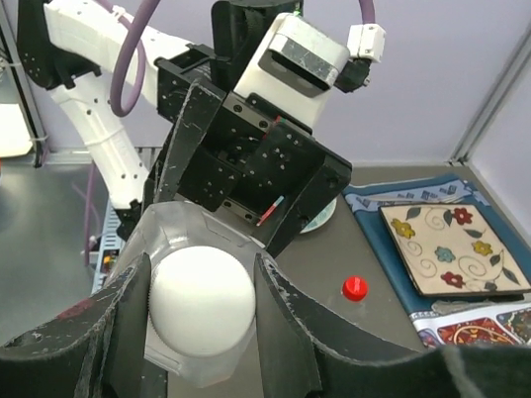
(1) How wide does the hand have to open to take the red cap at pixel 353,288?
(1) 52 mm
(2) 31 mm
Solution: 2
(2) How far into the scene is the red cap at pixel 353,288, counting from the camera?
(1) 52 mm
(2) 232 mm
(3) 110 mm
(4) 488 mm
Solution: 4
